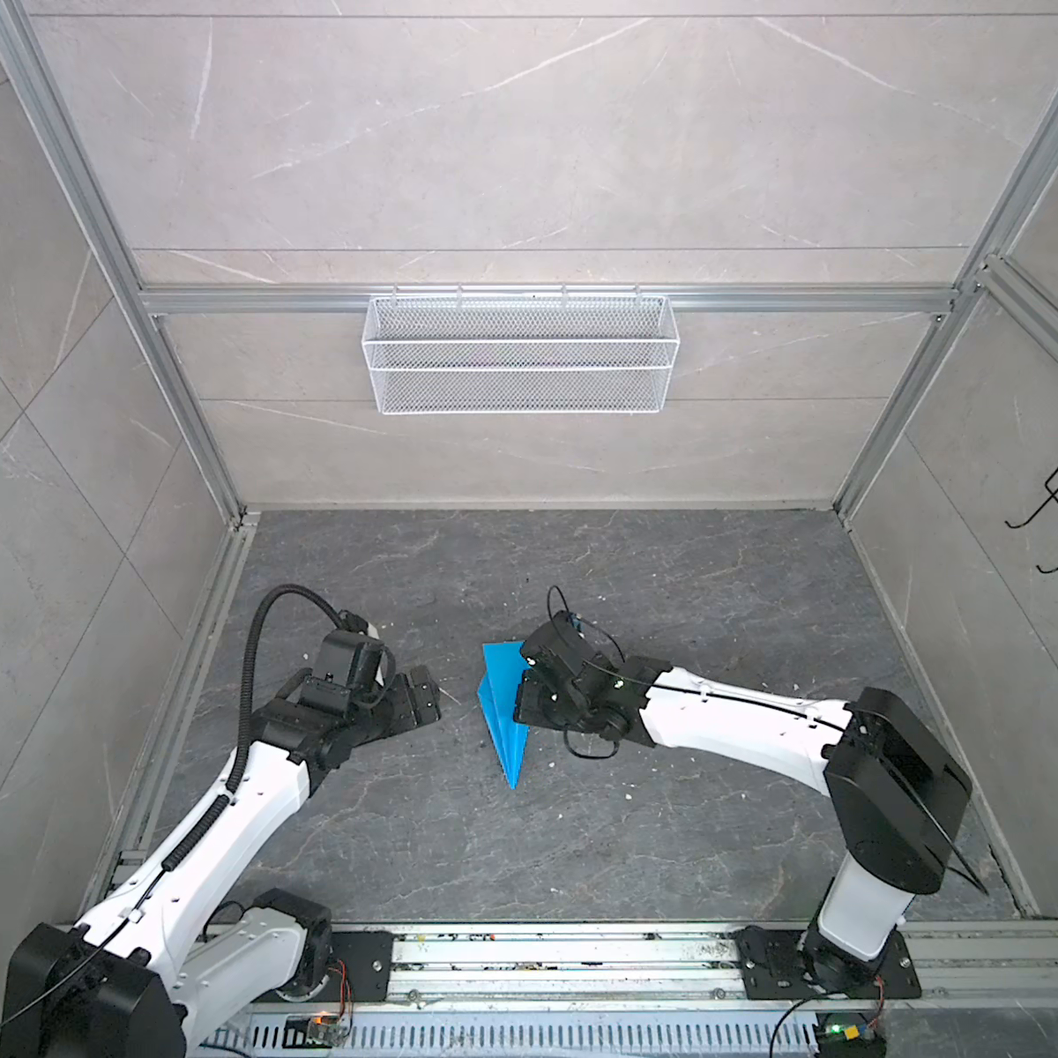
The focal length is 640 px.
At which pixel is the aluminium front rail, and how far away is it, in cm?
(1026, 964), 76.5 cm
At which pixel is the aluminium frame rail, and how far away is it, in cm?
(122, 857), 85.3 cm
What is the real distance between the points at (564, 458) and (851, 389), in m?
0.50
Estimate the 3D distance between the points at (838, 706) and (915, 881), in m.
0.13
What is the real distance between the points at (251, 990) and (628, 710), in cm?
42.3
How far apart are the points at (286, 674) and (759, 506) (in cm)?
92.6
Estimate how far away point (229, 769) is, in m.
0.53
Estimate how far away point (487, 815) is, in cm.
86.4
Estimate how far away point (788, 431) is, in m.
1.14
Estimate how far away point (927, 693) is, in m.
1.04
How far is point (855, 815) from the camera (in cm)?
46.9
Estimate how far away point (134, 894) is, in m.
0.43
